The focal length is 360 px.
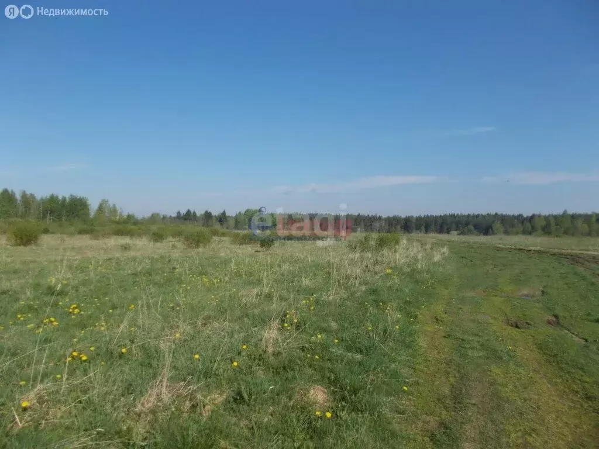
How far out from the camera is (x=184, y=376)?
162 inches

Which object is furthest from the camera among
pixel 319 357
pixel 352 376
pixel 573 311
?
pixel 573 311

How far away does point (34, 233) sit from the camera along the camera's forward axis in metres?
26.5

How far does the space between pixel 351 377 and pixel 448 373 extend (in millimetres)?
1403

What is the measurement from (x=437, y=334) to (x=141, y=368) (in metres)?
4.74

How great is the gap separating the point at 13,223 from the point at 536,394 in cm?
3715

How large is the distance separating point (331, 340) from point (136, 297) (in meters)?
5.00

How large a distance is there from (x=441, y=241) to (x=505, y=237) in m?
21.9

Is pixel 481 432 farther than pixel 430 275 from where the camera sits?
No

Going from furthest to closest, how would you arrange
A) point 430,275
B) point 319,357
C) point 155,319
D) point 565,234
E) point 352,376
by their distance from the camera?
1. point 565,234
2. point 430,275
3. point 155,319
4. point 319,357
5. point 352,376

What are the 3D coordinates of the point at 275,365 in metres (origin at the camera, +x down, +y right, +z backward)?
(1.78, -0.30, -4.60)

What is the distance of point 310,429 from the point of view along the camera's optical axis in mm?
3381

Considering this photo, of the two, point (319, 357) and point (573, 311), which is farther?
point (573, 311)

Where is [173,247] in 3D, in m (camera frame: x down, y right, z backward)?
(1.74, -9.48, -27.33)

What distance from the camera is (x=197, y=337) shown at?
5.36 metres

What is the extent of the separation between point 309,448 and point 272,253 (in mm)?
17687

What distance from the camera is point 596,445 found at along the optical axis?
3.22 m

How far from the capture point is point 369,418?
11.7ft

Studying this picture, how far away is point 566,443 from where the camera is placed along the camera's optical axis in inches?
128

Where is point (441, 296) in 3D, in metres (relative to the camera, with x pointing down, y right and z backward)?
(1.91, 3.79, -9.66)

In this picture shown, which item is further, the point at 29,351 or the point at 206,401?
the point at 29,351

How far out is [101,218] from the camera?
178ft

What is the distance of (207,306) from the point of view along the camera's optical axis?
23.9ft
